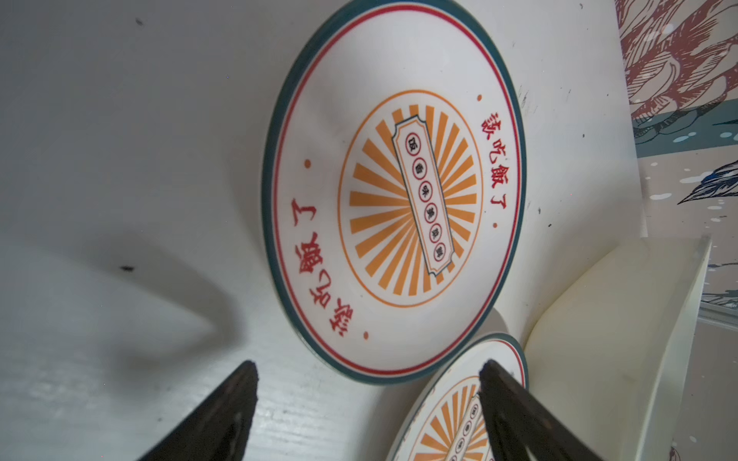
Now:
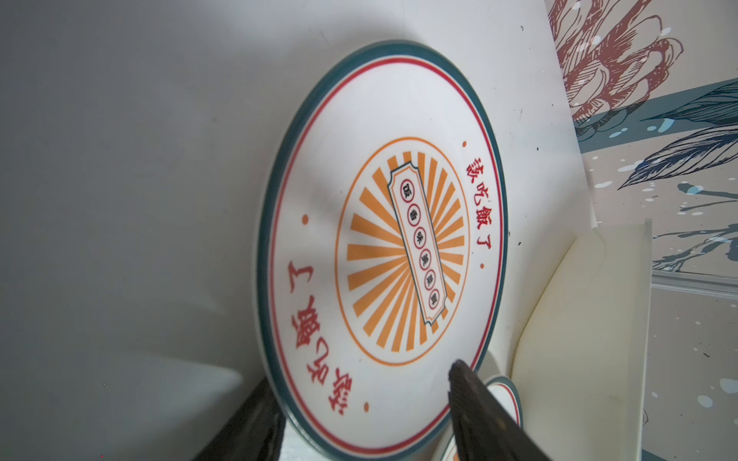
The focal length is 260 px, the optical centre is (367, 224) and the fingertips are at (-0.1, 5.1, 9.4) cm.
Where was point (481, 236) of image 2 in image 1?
[496, 195]
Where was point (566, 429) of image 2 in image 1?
[572, 399]
